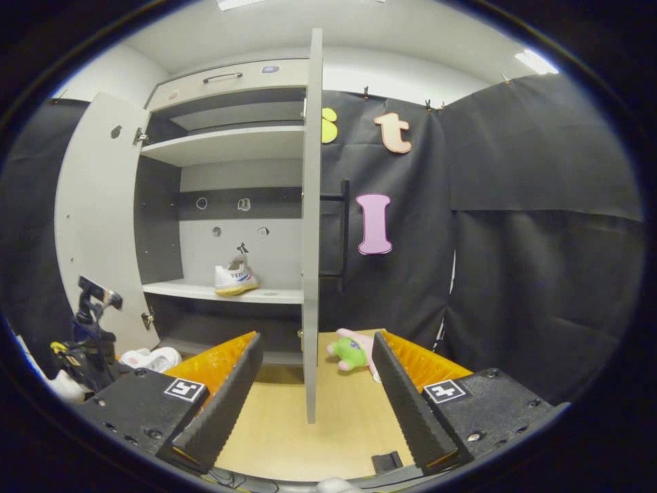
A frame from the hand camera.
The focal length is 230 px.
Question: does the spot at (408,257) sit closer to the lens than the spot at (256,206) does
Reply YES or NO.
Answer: NO

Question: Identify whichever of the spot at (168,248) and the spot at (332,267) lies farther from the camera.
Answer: the spot at (332,267)

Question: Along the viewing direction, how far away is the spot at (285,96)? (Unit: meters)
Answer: roughly 0.468 m

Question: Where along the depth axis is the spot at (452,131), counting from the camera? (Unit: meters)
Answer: roughly 0.893 m

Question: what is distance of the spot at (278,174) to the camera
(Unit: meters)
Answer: roughly 0.717 m

